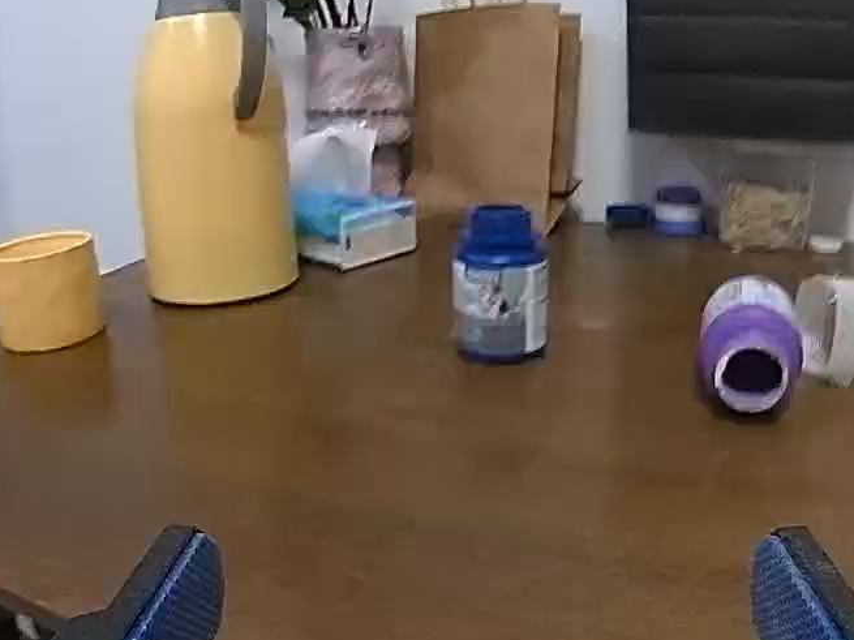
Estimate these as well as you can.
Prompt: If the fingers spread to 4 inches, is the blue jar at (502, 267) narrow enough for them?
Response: yes

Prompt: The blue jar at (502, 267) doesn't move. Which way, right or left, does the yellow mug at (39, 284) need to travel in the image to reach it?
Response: right

